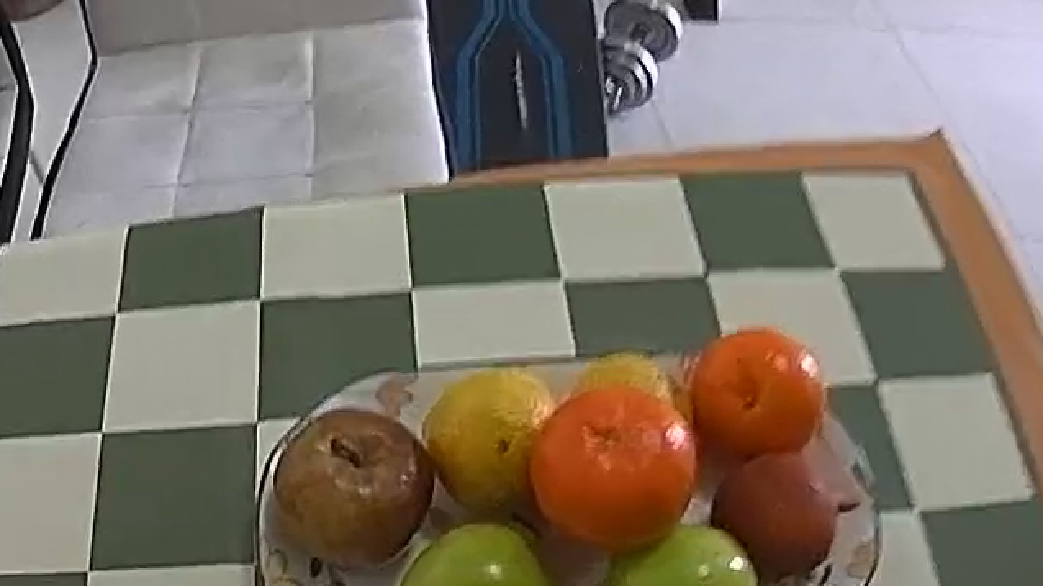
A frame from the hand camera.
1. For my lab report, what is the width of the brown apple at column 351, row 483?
6.2 cm.
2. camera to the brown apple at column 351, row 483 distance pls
39.2 cm.
